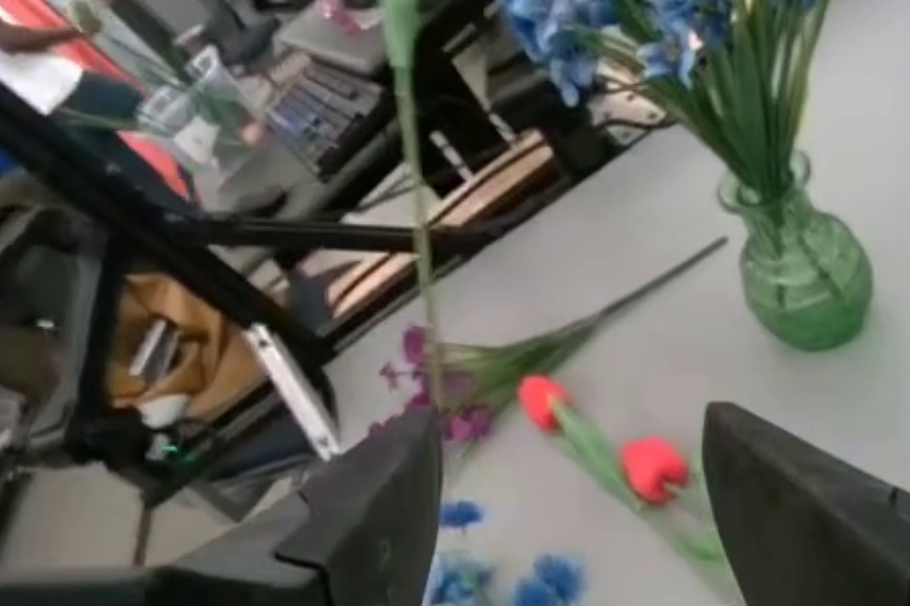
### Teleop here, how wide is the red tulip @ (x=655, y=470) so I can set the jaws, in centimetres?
Somewhere near 3.9cm.

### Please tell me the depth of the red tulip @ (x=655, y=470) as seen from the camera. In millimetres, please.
It's 414mm away.

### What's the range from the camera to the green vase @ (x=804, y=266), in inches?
It's 15.1in away.

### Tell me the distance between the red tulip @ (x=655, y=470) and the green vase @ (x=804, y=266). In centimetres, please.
Around 15.2cm, point to point.

